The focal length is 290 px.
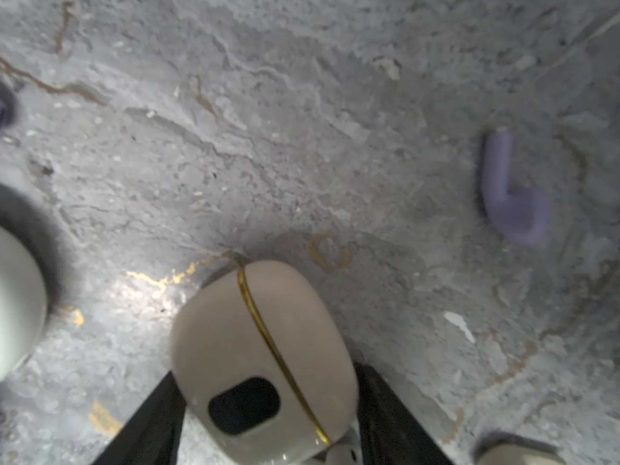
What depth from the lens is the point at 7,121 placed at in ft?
0.23

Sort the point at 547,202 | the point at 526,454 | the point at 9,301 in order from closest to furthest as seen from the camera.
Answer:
the point at 9,301 → the point at 547,202 → the point at 526,454

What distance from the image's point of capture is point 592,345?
0.12 meters

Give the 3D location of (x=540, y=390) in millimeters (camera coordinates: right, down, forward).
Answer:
(79, 51, 115)

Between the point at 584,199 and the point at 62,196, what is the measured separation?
0.538 feet

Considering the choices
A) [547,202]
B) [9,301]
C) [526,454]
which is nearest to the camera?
[9,301]

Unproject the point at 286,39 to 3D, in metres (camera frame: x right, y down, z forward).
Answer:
(-0.007, -0.052, 0.081)

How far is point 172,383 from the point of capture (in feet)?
0.26

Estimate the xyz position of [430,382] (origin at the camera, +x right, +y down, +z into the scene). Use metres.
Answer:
(0.041, 0.049, 0.108)

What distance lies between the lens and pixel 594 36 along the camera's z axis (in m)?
0.10

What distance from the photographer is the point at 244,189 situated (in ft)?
0.28

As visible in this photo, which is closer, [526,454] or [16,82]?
[16,82]

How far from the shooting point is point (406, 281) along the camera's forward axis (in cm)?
10.0

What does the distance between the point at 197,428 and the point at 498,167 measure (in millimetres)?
125

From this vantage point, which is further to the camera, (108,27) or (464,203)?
(464,203)

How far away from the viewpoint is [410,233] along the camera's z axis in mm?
97

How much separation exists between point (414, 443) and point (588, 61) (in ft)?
0.37

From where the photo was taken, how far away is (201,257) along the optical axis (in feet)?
0.29

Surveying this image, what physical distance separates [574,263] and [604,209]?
1.8 centimetres

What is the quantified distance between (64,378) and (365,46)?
13.8 centimetres

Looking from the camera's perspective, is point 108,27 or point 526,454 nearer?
point 108,27

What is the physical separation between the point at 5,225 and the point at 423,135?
0.431 feet

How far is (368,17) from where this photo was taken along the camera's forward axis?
0.08 metres
